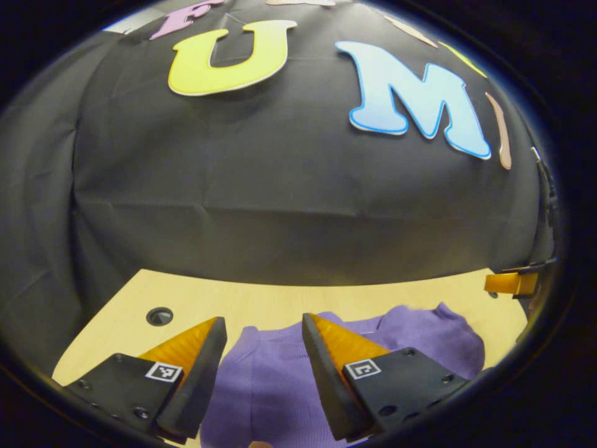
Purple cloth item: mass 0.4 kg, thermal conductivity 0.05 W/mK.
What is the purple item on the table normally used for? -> It looks like a garment, which is worn as clothing.
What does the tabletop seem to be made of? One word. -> Wood
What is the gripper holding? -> Nothing, its jaws are open
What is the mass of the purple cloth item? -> 0.4 kg
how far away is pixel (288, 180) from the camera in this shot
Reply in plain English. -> Roughly 371 mm from the viewpoint.
